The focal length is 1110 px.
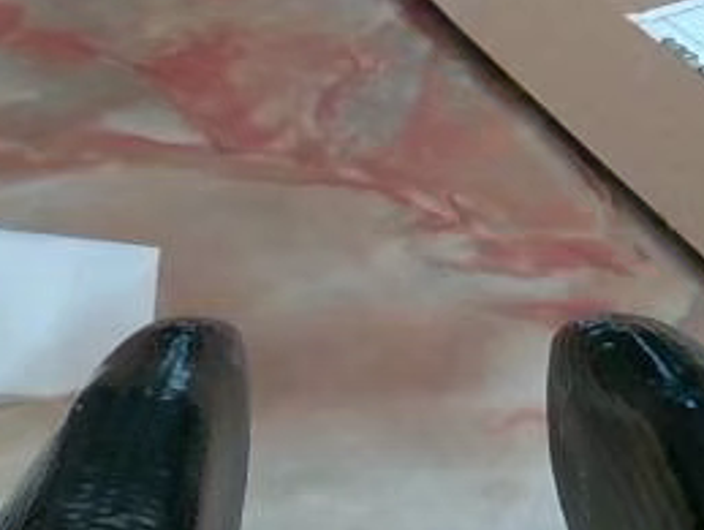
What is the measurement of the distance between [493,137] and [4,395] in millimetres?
114

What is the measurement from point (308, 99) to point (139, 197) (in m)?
0.049

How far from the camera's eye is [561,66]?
0.814 ft

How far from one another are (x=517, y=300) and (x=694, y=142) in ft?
0.184

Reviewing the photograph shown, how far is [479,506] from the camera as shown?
0.160m

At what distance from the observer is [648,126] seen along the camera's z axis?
0.228 m

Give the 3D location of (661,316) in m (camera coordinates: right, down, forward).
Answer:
(0.052, 0.009, 0.187)

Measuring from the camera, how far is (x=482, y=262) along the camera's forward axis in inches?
8.04

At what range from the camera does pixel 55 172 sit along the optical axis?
24.7 cm

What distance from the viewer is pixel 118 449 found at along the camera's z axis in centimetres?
7.0

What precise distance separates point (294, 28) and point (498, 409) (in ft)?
0.488

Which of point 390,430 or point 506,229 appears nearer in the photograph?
point 390,430

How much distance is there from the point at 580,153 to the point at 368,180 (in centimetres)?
4.4

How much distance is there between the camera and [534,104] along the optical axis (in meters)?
0.247

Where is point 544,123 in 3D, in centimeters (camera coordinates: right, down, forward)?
(4.2, -3.1, 24.0)

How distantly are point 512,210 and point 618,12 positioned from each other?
67 millimetres

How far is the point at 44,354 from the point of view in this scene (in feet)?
0.641

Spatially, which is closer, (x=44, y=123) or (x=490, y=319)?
(x=490, y=319)

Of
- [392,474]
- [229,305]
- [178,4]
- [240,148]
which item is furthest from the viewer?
[178,4]

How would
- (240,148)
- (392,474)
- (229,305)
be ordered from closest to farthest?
(392,474) → (229,305) → (240,148)

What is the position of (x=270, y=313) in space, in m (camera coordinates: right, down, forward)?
(-0.015, 0.009, 0.200)

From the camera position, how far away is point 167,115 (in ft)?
0.860

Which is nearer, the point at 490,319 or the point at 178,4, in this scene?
the point at 490,319
